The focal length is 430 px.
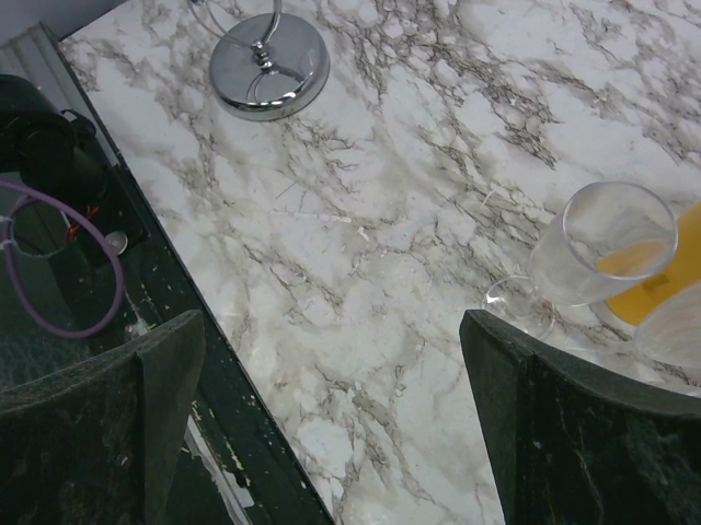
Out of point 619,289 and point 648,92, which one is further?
point 648,92

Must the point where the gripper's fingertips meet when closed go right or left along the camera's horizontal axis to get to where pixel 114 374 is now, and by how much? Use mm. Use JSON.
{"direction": "left", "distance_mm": 44}

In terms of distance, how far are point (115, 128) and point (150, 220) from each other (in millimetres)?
141

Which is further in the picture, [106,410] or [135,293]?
[135,293]

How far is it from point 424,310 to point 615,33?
0.39 meters

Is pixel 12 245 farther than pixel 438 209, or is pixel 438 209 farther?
pixel 12 245

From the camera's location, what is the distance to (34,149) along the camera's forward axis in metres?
0.39

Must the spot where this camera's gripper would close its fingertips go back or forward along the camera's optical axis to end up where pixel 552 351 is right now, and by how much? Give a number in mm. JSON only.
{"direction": "back", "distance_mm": 47}

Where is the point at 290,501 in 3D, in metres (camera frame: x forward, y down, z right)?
(0.384, 0.213, -0.055)

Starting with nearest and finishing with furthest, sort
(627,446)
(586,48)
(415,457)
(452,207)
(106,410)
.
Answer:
(627,446)
(106,410)
(415,457)
(452,207)
(586,48)

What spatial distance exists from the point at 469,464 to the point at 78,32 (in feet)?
2.37

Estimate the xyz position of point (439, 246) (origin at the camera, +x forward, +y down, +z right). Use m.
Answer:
(0.434, -0.018, 0.088)

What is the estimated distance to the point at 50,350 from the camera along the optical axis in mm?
451

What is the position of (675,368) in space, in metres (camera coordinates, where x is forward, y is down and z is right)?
(0.376, 0.091, 0.285)

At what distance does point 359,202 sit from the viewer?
0.46 m

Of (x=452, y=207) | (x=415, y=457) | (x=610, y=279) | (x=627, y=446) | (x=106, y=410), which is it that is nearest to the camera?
(x=627, y=446)

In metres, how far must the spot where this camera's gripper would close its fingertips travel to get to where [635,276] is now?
0.16

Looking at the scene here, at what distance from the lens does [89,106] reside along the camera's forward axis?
544mm

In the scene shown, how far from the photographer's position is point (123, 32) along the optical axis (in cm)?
57.5

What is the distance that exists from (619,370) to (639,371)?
1.6 centimetres

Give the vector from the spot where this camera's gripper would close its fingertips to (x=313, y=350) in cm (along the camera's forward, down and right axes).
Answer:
(27.1, 6.5, -3.1)

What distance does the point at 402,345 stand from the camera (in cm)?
41.0

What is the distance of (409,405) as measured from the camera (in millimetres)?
394

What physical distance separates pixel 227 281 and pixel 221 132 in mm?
183

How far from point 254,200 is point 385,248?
0.509 feet

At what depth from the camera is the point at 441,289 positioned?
0.42 m

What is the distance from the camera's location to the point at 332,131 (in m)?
0.49
